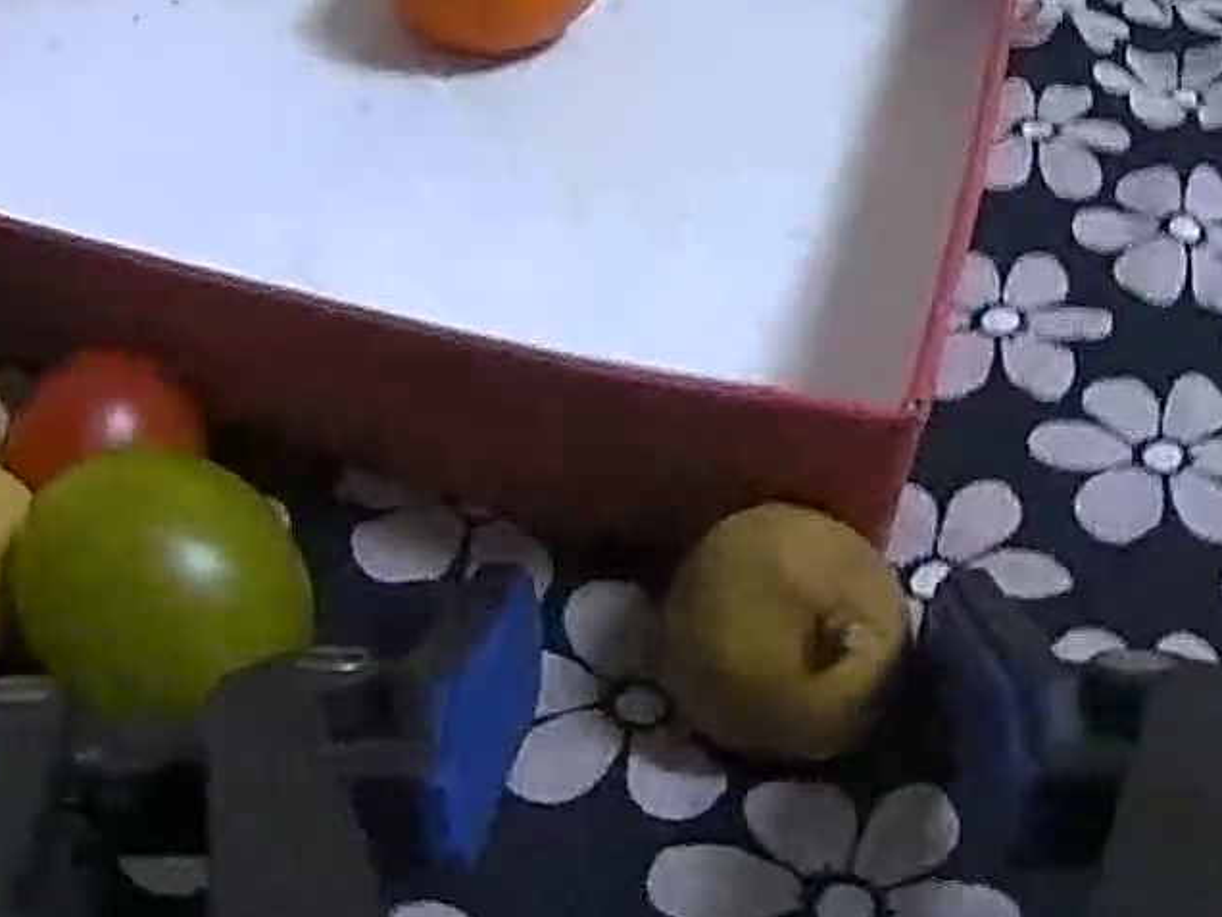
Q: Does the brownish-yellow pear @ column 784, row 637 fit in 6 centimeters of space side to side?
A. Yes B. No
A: A.
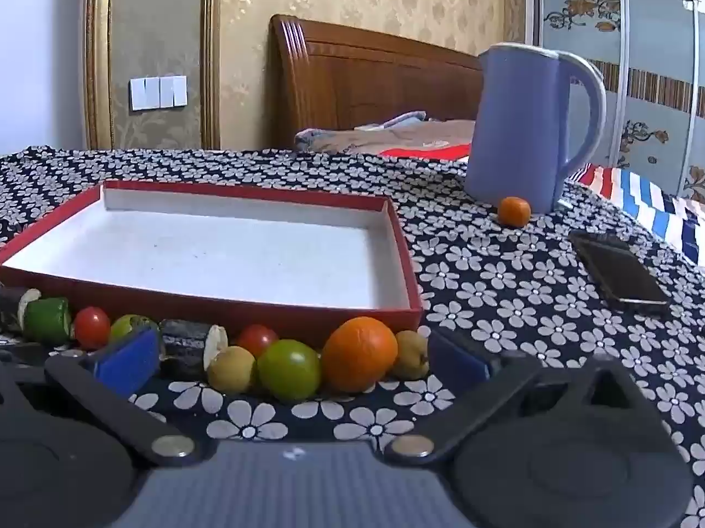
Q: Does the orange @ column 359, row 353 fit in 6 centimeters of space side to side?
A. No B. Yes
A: B.
